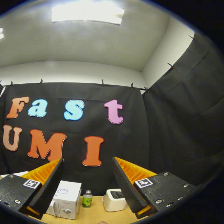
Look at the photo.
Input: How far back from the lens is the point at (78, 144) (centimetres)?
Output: Close to 71.2 cm.
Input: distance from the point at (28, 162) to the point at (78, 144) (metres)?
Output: approx 0.533 m
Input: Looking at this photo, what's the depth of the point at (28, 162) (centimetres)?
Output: It's about 52.2 cm away.
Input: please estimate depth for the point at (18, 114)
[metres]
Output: 0.665 m from the camera.
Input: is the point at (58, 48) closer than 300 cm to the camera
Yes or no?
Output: yes
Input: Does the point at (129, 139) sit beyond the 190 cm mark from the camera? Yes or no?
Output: no
